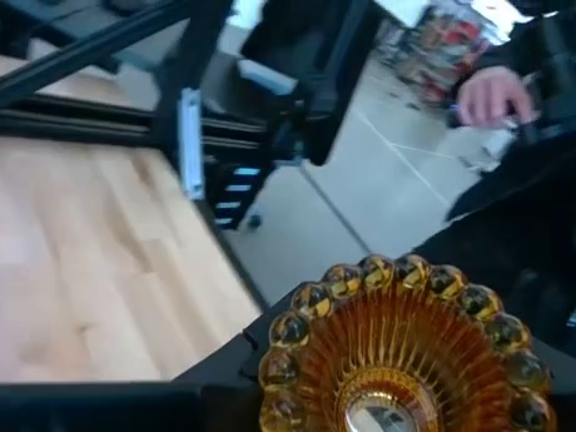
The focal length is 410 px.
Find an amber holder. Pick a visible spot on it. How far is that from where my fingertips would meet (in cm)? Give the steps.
Where the fingertips would meet: at (371, 300), depth ≈ 11.0 cm
Amber holder: at (396, 337), depth ≈ 7.9 cm
Ahead = object depth - fingertip depth = 7.9 - 11.0 = -3.1 cm
Right of the fingertips ≈ 0.2 cm
Down from the fingertips ≈ 0.2 cm
Distance = √(ahead² + right² + down²) = √((-3.1)² + 0.2² + 0.2²) = 3.1 cm
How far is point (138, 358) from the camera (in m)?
0.375
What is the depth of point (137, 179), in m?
0.560
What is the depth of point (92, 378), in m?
0.343
